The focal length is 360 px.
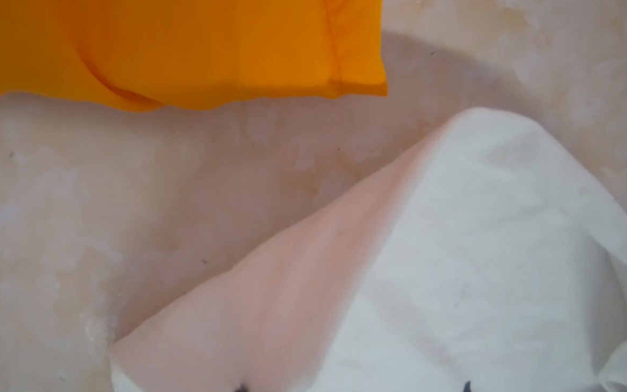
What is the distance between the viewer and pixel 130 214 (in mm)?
149

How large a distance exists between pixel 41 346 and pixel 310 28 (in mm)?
177

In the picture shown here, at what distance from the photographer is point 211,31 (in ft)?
0.364

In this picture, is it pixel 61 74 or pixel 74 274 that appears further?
pixel 74 274

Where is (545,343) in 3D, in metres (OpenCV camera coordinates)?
(0.133, 0.081, 0.233)

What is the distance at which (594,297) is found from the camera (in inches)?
9.12

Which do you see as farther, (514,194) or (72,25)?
(514,194)

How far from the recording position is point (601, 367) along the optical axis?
0.248 meters

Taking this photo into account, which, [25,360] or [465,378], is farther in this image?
[465,378]

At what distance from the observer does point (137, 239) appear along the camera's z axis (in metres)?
0.152

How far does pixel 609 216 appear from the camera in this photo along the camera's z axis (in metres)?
0.212

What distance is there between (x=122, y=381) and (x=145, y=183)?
3.82 inches

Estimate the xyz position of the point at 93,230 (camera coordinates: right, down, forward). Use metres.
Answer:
(-0.099, 0.014, 0.146)

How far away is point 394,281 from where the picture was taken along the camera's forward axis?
19.5cm

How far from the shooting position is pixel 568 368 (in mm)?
243

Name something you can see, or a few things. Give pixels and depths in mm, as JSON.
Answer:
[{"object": "white T-shirt", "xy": [447, 275], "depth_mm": 203}]

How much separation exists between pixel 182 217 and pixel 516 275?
18.2 cm

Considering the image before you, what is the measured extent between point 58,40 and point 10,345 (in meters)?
0.136
